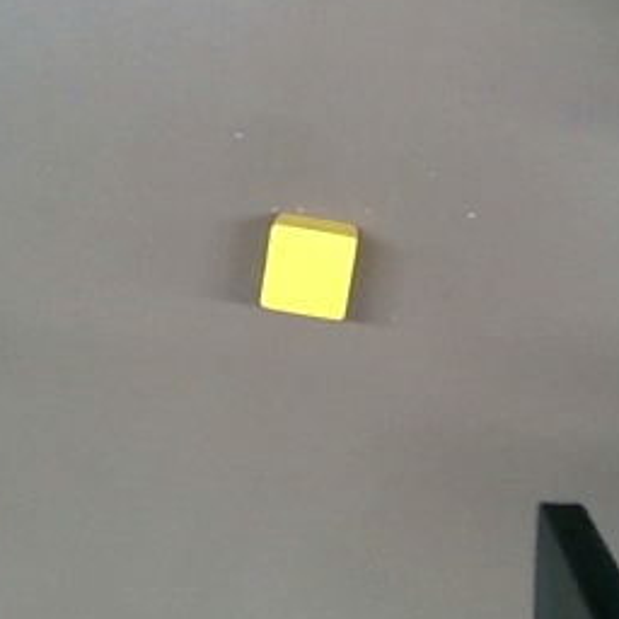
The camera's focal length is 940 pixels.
<question>open gripper how much for the block?</question>
<answer>0.05 metres</answer>
<question>Camera-to-block range?</question>
<answer>0.53 metres</answer>
